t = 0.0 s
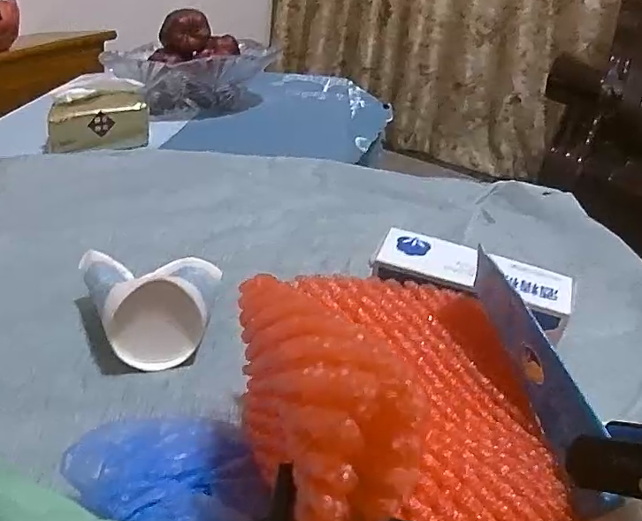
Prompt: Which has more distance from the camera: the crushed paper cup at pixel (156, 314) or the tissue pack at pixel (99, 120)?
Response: tissue pack

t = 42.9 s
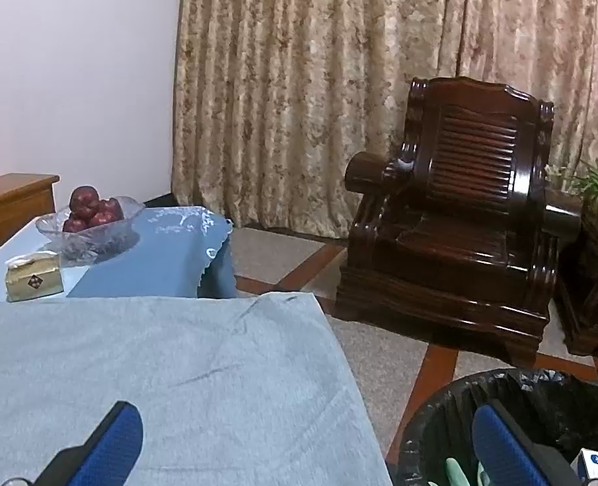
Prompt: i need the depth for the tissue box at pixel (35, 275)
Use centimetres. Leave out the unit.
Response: 64.5

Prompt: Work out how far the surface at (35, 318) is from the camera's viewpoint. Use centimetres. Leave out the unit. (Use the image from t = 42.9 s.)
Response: 58.1

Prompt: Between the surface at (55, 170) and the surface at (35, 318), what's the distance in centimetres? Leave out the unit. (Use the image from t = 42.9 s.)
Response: 158.4

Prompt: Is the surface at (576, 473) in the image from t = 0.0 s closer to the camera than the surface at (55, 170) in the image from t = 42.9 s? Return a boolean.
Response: True

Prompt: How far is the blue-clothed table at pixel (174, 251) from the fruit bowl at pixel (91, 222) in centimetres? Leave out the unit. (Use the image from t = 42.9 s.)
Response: 20.7

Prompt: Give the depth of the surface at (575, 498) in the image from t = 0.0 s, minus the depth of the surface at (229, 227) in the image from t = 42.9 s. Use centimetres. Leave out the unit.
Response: -104.1

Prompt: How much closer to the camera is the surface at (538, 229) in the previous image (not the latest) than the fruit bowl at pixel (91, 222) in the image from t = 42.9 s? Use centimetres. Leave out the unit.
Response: 37.6

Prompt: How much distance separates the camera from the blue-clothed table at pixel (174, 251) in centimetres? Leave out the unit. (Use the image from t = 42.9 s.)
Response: 88.2

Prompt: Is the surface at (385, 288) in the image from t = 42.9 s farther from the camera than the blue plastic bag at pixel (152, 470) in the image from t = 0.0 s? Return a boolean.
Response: True

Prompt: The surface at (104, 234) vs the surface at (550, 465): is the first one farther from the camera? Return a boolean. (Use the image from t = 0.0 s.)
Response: True

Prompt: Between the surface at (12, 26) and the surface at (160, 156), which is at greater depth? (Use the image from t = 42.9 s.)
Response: surface at (160, 156)

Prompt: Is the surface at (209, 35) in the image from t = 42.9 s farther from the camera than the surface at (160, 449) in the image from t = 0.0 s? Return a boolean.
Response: True

